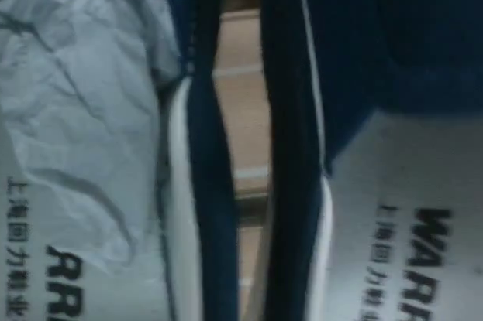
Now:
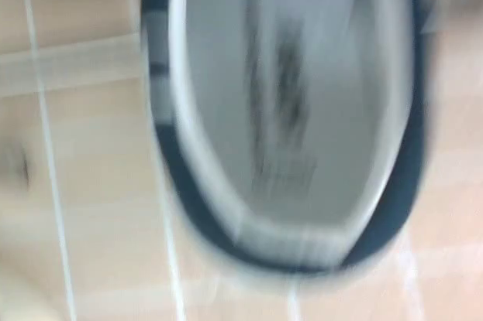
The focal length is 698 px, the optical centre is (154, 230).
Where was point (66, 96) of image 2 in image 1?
out of view
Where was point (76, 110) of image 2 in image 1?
out of view
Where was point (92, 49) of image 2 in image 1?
out of view
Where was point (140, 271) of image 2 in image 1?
out of view
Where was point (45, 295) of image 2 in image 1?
out of view
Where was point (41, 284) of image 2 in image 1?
out of view
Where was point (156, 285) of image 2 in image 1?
out of view
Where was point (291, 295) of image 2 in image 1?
out of view
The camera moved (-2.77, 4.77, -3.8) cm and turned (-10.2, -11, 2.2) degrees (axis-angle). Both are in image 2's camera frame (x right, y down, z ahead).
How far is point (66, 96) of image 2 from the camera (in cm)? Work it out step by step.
In image 1: out of view, so can't triangulate
Depth ~ 30.2 cm
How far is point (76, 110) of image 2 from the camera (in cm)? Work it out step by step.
In image 1: out of view, so can't triangulate
Depth ~ 30.1 cm
